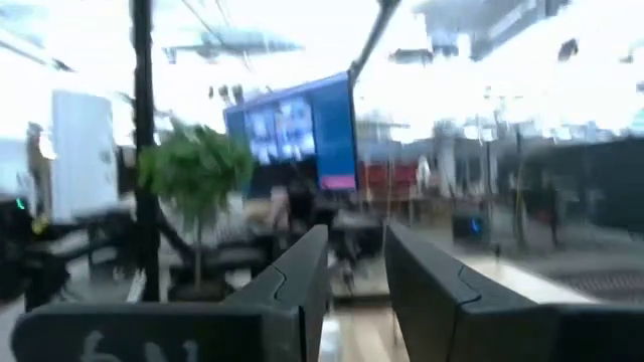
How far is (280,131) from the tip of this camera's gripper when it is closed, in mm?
774

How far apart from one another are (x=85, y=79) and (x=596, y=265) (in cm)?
462.5

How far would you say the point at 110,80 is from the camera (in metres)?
3.106

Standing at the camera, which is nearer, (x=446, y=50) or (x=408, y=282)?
(x=408, y=282)

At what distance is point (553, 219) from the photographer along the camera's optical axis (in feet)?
9.180

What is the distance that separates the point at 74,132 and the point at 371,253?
2999mm

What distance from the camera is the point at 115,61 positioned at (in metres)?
3.117

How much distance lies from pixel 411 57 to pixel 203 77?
2.308m

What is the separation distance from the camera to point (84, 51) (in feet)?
9.996

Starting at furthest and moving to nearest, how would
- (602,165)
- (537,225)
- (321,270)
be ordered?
(537,225), (602,165), (321,270)

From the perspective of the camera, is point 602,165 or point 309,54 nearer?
point 602,165

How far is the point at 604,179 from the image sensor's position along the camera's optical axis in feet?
7.370

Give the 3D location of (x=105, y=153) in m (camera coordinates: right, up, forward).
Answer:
(-1.869, 0.253, 2.758)

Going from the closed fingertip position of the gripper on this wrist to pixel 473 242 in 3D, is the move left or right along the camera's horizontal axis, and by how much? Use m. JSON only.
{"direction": "right", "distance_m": 1.232}

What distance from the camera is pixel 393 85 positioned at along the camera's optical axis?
142.74 inches

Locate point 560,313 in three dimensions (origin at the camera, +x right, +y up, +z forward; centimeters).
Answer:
(2.6, -1.4, 3.6)

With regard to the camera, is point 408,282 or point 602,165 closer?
point 408,282

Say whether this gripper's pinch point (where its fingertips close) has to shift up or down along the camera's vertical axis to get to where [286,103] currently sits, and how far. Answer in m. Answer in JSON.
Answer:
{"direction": "up", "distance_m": 0.228}

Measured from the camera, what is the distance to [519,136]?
3365 mm

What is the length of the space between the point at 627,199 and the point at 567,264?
693 mm

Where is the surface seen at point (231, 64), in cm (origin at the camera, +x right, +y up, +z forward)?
(-102.7, 130.8, 360.3)

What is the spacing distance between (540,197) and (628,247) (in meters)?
0.697

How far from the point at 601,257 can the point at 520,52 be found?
2.152 m

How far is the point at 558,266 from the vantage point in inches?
99.62

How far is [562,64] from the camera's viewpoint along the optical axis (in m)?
3.197

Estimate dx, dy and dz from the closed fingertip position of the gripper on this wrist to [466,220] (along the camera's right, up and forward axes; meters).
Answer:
(1.207, -0.305, 2.697)

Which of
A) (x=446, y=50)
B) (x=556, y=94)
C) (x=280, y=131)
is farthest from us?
(x=446, y=50)
